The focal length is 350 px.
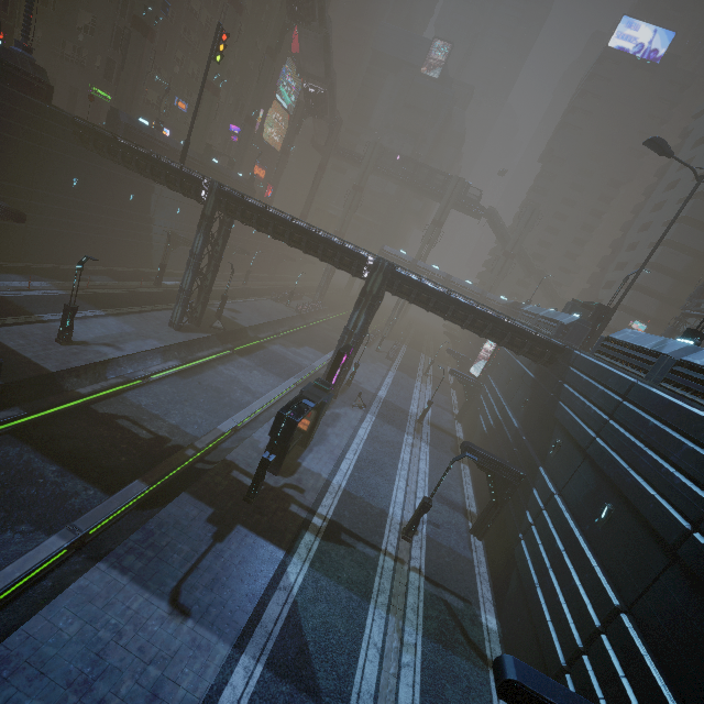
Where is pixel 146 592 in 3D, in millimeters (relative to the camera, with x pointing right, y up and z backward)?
(-6411, -7511, -11000)

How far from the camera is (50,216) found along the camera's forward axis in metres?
28.8

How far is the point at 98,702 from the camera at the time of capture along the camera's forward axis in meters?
8.47

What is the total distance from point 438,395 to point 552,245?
52086 millimetres

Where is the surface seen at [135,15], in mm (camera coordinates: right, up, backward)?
(-19477, 30281, -31719)

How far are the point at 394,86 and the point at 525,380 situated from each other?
254 feet

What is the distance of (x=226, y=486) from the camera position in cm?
1619

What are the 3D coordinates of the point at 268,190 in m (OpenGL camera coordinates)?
(-15.35, 29.79, -65.06)

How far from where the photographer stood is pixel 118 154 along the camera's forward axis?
2652 centimetres

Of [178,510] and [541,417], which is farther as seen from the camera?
[541,417]

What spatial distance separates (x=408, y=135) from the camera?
76188mm

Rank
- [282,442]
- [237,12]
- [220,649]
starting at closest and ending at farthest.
[220,649] < [282,442] < [237,12]

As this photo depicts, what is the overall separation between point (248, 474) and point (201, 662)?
8024 mm

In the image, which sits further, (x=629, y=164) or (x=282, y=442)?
(x=629, y=164)

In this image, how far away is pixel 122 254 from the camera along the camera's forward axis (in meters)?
36.8

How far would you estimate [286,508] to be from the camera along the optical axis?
1652 cm

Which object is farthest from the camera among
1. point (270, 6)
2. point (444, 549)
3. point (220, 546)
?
point (270, 6)

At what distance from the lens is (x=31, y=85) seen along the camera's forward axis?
79.0 ft

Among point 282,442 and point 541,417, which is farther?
point 541,417

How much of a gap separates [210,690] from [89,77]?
170ft

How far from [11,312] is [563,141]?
88943mm

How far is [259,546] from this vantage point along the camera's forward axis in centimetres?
1412

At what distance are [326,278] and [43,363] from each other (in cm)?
4601
